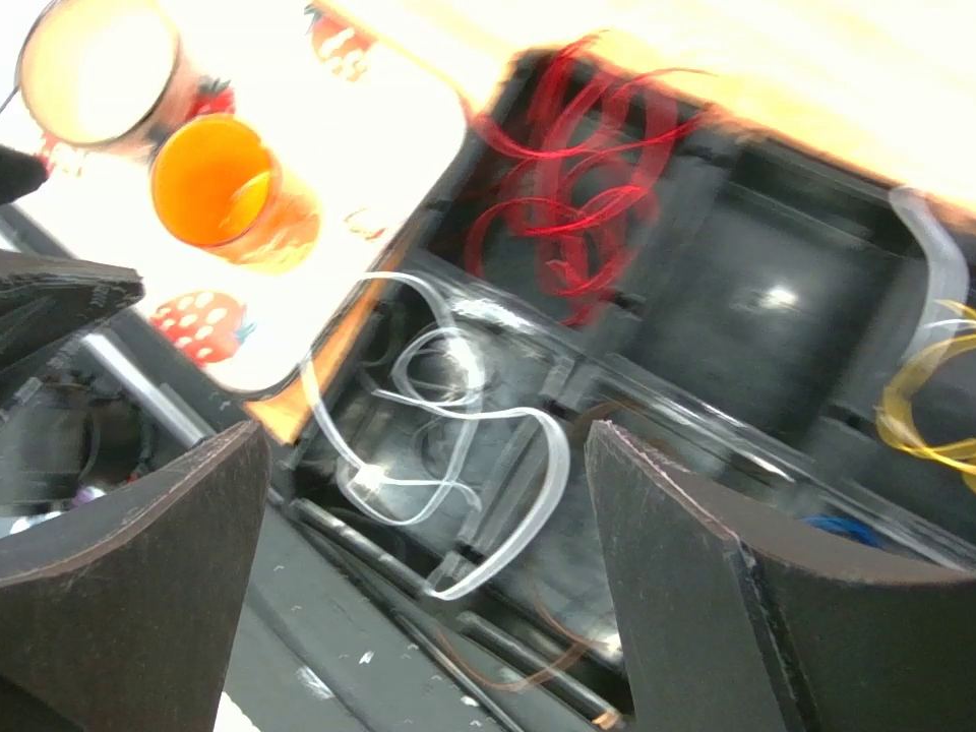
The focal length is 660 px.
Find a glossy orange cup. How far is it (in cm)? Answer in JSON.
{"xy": [235, 204], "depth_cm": 48.3}
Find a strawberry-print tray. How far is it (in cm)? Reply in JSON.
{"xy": [357, 118], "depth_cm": 48.0}
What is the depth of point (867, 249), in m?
0.384
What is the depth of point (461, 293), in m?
0.364
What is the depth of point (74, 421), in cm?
38.3
